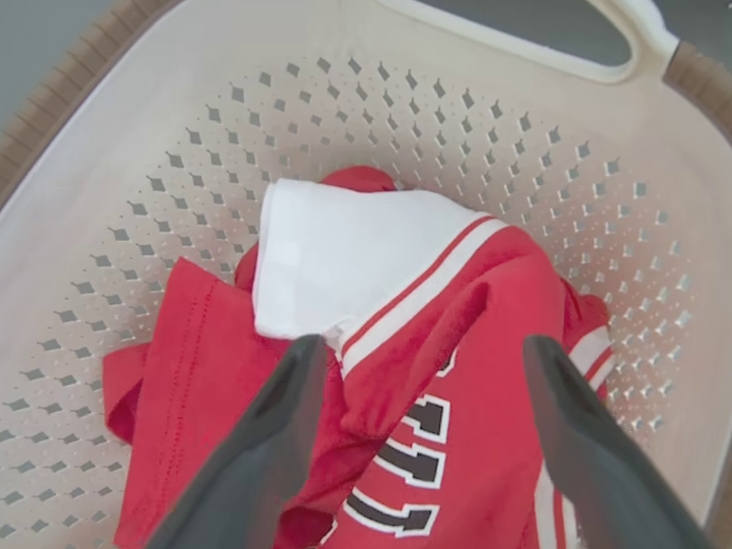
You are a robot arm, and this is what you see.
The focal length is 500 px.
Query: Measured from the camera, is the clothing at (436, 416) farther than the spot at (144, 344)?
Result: no
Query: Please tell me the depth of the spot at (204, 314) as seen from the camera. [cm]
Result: 20.8 centimetres
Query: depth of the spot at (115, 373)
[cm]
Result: 21.8 centimetres
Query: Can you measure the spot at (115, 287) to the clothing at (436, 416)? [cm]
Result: 15.2 centimetres
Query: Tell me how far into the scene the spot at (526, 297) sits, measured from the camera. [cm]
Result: 16.6 centimetres
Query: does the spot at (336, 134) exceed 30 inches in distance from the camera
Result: no
